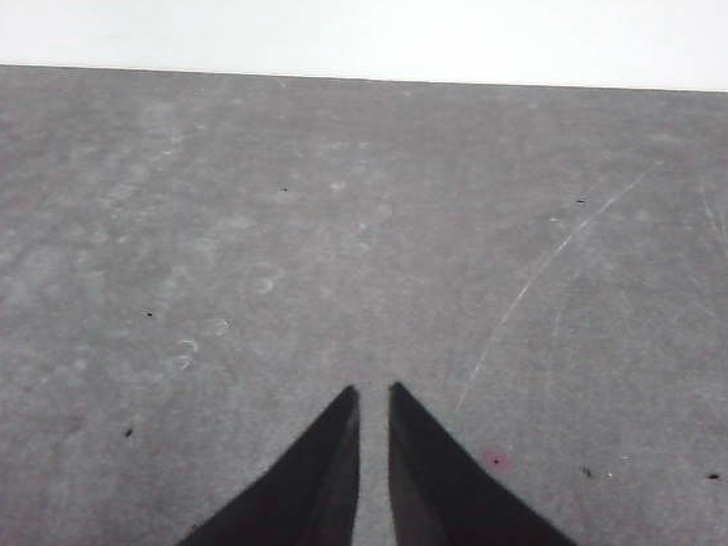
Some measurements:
[request] What's the camera's distance to the spot at pixel <505, 536>?
[reply] about 71 millimeters
[request] Guess how far the spot at pixel <720, 192> is from the lens.
[reply] about 470 millimeters
[request] Guess how far the spot at pixel <498, 460> is from the lens.
[reply] about 252 millimeters
[request] In this photo, does the spot at pixel <439, 132> lie less than 270 millimeters from the point the shot was taken from? Return a boolean.
[reply] false
[request] I need to know if the spot at pixel <600, 170> is closer than 1100 millimeters to the camera. Return a boolean.
[reply] true
